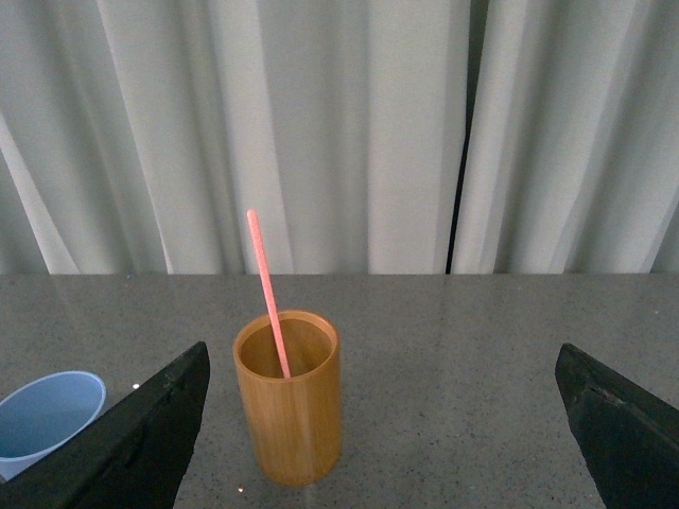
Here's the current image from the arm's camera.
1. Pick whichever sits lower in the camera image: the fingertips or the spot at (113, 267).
The fingertips.
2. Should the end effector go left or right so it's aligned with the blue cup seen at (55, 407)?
Left.
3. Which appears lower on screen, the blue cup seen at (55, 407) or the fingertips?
The blue cup seen at (55, 407).
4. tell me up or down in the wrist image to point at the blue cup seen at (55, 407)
Down.
